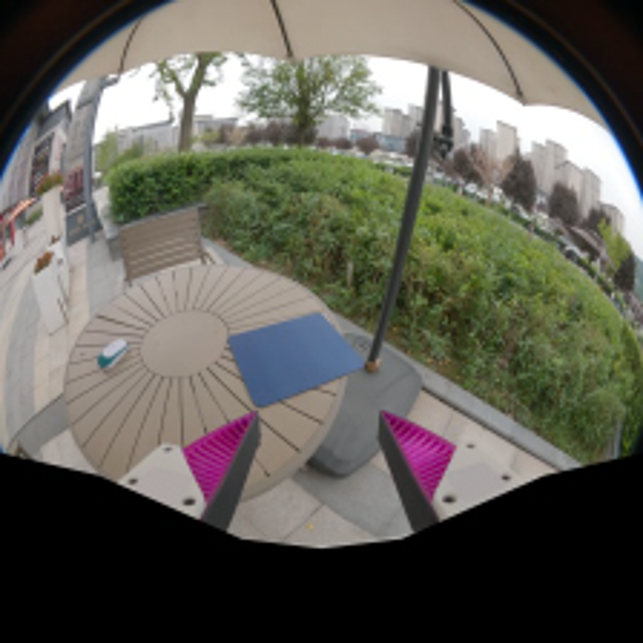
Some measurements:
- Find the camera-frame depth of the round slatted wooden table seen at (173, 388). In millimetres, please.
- 428 mm.
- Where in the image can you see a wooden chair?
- (165, 239)
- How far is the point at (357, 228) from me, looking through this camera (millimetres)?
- 1819 mm.
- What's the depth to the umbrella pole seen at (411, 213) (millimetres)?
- 755 mm.
